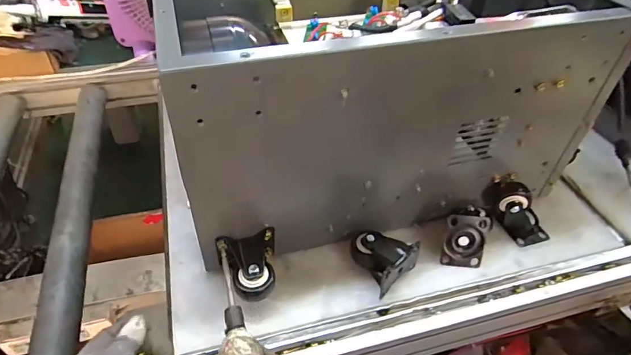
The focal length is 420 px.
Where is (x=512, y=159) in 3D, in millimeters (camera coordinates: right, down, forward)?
(268, -25, 577)

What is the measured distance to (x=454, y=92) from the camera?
0.462 meters

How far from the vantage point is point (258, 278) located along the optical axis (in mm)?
458

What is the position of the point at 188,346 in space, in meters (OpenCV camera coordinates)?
(-0.134, 0.178, 0.445)

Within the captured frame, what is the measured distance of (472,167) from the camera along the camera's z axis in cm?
58.1

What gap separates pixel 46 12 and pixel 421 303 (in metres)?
0.873

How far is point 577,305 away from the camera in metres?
0.573

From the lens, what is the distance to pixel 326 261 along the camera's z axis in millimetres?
539

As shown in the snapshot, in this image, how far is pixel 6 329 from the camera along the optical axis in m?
0.704

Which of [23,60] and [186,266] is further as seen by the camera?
[23,60]

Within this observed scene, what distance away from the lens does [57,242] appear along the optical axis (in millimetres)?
552

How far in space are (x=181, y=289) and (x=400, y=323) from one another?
0.859 ft

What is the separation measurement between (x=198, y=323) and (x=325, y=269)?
162 mm

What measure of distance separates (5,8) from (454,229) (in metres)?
0.894

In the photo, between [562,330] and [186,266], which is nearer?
[186,266]

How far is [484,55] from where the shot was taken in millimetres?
426

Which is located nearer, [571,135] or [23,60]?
[571,135]

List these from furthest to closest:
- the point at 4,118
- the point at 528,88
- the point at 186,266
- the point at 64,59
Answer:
the point at 64,59, the point at 4,118, the point at 186,266, the point at 528,88

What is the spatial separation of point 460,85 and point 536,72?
87mm

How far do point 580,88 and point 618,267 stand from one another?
25.9 centimetres

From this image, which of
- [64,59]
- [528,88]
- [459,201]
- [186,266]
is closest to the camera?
[528,88]

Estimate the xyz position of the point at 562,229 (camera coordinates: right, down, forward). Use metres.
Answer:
(0.349, 0.072, 0.603)

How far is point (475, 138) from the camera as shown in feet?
1.824
